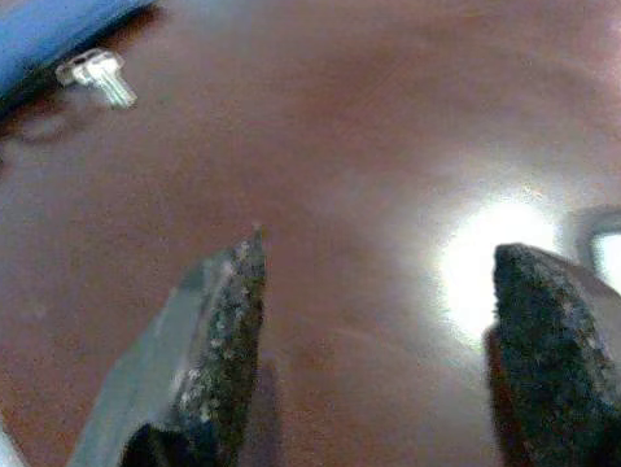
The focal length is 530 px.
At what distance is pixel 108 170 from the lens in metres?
0.19

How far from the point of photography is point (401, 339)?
11.9 cm

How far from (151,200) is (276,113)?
0.171ft

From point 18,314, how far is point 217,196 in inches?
2.59

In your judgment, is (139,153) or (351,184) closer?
(351,184)

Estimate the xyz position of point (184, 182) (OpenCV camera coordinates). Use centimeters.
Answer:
(-4.2, -1.7, 17.4)

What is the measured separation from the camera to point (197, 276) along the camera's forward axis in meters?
0.09

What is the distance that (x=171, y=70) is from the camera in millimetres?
220

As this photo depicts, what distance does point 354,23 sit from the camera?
0.21 metres

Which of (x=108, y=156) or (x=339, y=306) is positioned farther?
(x=108, y=156)

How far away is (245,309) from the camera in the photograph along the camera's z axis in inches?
3.56

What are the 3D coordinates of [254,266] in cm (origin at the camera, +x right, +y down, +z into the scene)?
(-1.0, 0.6, 9.9)

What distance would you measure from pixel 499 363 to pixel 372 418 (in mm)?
29

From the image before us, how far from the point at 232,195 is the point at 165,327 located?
0.09 m

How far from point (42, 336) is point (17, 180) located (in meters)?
0.08

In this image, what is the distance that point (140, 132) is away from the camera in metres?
0.20

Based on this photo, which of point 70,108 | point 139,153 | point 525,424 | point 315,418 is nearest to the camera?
point 525,424

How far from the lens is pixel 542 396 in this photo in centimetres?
8.6

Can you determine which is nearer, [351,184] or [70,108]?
[351,184]

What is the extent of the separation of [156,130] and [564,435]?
0.17 metres

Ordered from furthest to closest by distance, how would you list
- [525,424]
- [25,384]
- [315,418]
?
1. [25,384]
2. [315,418]
3. [525,424]

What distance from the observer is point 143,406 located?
0.07 m

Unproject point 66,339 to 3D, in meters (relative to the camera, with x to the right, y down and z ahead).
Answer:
(-0.066, 0.028, 0.146)
